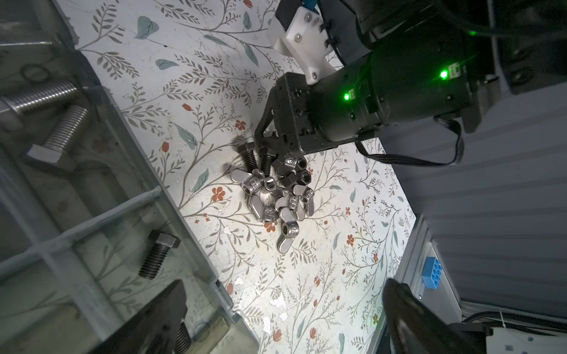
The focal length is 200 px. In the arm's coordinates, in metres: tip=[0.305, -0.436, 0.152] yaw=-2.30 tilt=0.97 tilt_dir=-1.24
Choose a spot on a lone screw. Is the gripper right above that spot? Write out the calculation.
Lone screw: at (158, 257)
Going straight down, the gripper lands at: (218, 276)
Error right in the picture ≈ -0.040 m
Error up in the picture ≈ 0.014 m
Picture right, in the arm's axes = (cos(yaw), sin(yaw)) = (cos(-2.30), sin(-2.30)) = (-0.666, -0.746)
Picture up, in the arm's axes = (-sin(yaw), cos(yaw)) = (0.746, -0.666)
Move = error right × picture right + error up × picture up = -0.040 × (-0.666, -0.746) + 0.014 × (0.746, -0.666) = (0.037, 0.021) m
Goal = tip + move = (0.305, -0.436) + (0.037, 0.021) = (0.342, -0.415) m
Length of the move = √(0.037² + 0.021²) = 0.043 m
Lined up (within 0.02 m)? 0.043 ≥ 0.02, so no
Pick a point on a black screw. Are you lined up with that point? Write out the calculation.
Black screw: at (248, 155)
Going straight down, the gripper lands at: (218, 276)
Error right in the picture ≈ 0.034 m
Error up in the picture ≈ 0.120 m
Picture right, in the arm's axes = (cos(yaw), sin(yaw)) = (cos(-2.30), sin(-2.30)) = (-0.666, -0.746)
Picture up, in the arm's axes = (-sin(yaw), cos(yaw)) = (0.746, -0.666)
Move = error right × picture right + error up × picture up = 0.034 × (-0.666, -0.746) + 0.120 × (0.746, -0.666) = (0.067, -0.105) m
Goal = tip + move = (0.305, -0.436) + (0.067, -0.105) = (0.372, -0.541) m
Length of the move = √(0.067² + (-0.105)²) = 0.125 m
Lined up (within 0.02 m)? 0.125 ≥ 0.02, so no
